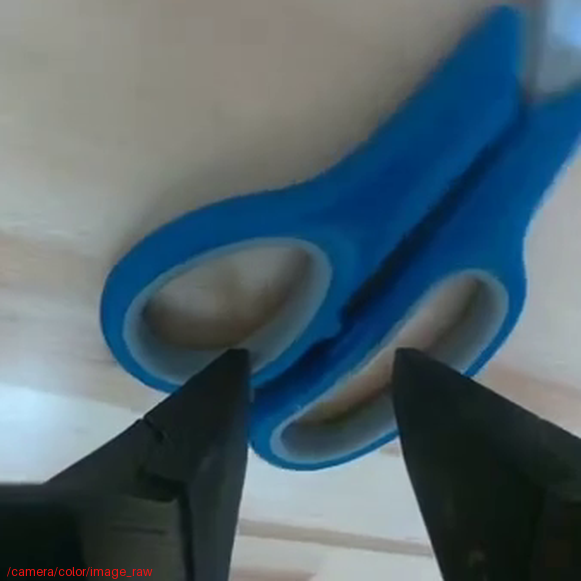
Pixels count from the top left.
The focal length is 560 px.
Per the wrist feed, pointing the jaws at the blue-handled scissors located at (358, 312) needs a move up.
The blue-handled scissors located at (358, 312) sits eleven centimetres from the camera.
